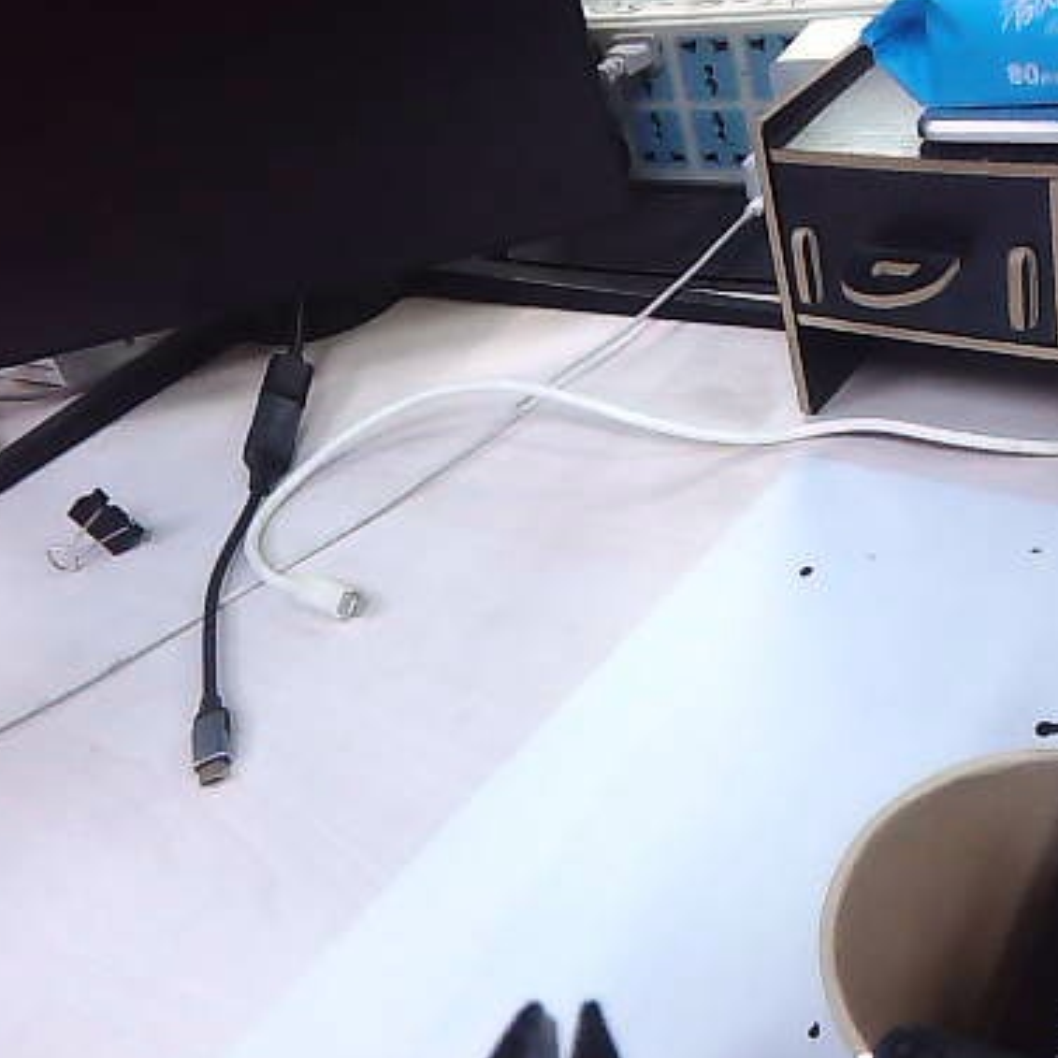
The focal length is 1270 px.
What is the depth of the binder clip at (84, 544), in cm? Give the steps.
True size ≈ 3.7 cm
Endpoints: (61, 568), (121, 508)
Size in the image = √((121 - 61)² + (568 - 508)²) = 85 px
Distance from the camera = focal length · true size / size in the image = 1270 · 3.7 / 85 = 55.3 cm
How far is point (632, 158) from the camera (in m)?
0.746
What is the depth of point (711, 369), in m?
0.560
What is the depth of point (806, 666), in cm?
39.4
